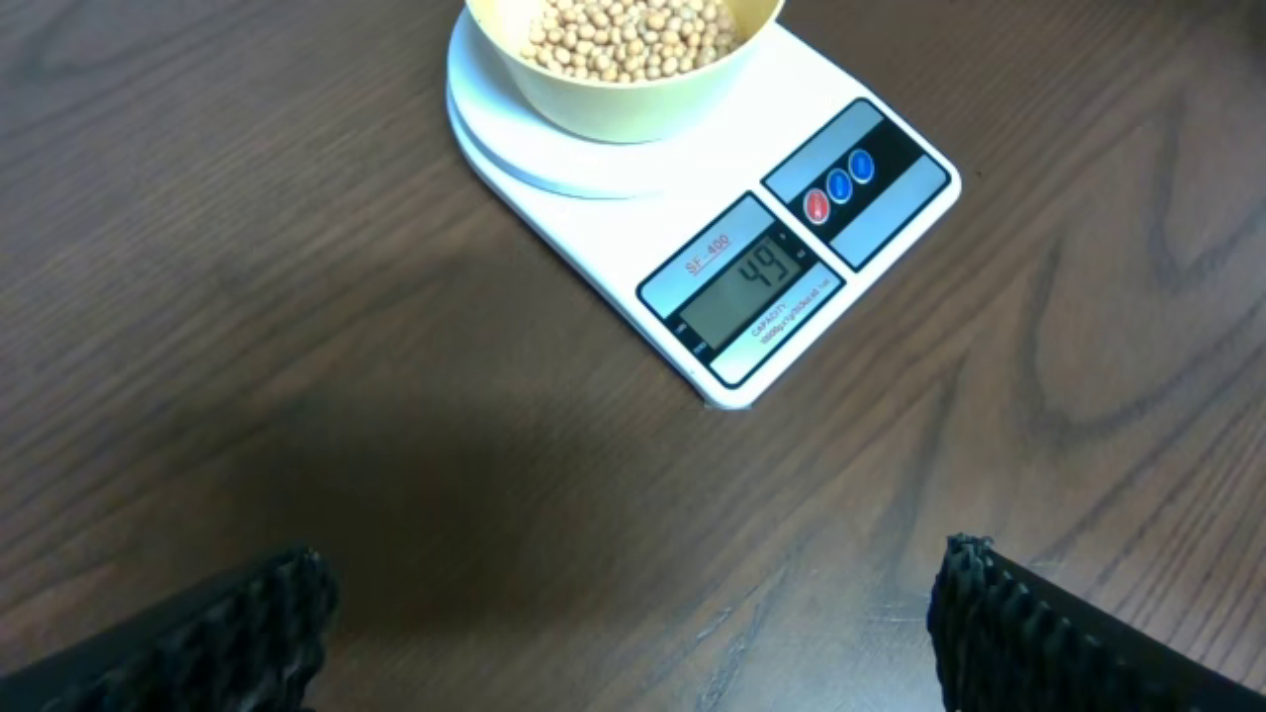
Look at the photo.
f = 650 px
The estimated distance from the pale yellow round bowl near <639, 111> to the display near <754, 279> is 3 in.
